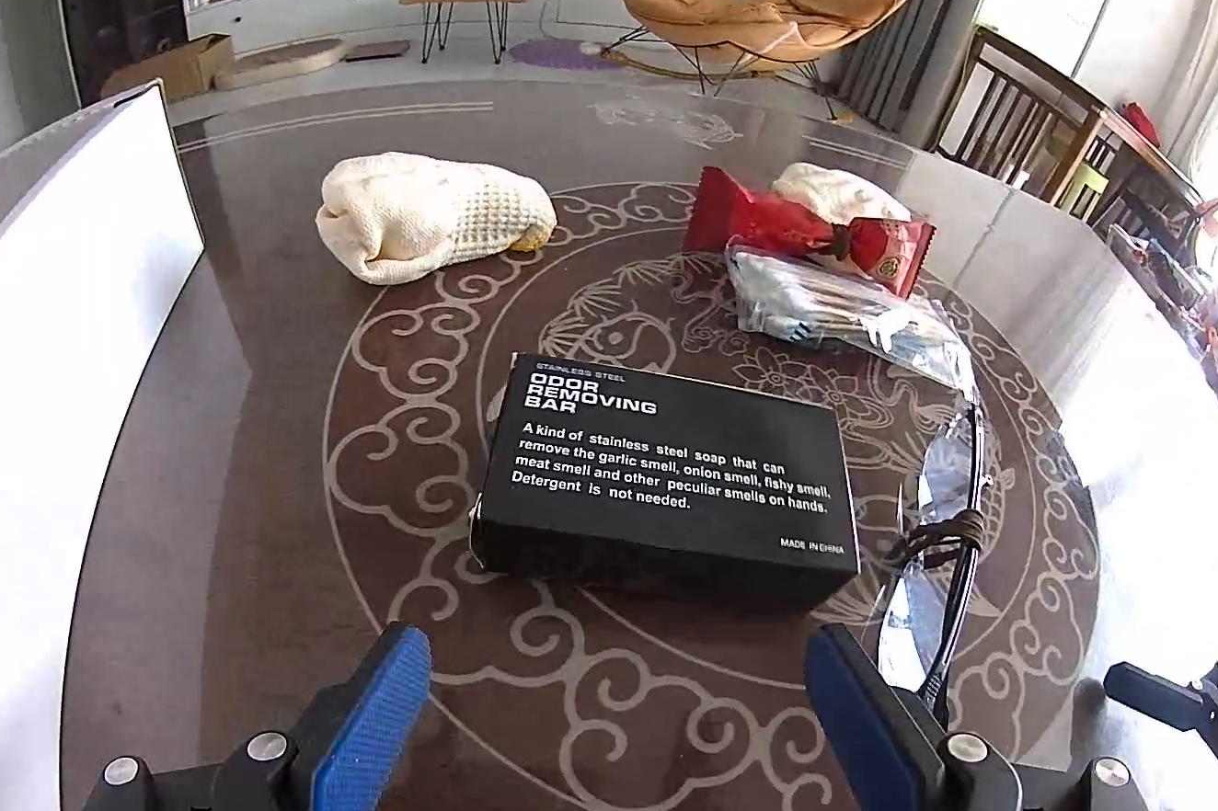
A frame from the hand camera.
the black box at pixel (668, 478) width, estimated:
0.06 m.
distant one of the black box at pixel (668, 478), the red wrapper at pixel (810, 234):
The red wrapper.
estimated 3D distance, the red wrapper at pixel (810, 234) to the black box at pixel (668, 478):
0.17 m.
